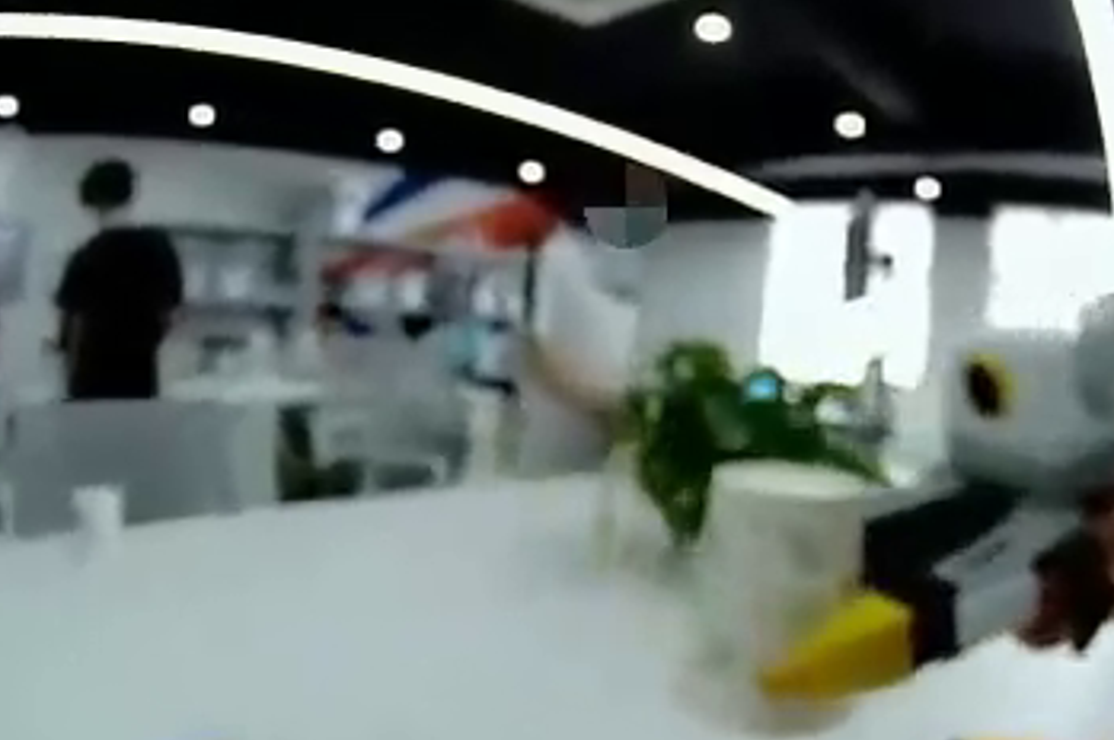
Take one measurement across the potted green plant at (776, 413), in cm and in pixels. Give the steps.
Real size ~ 31.5 cm
Edge pixels: (632, 458), (858, 389)
Size in the image = sqrt((858 - 632)**2 + (458 - 389)**2) = 236 px
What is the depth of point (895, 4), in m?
2.483
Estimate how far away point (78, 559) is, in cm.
72.3
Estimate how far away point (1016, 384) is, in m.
0.217
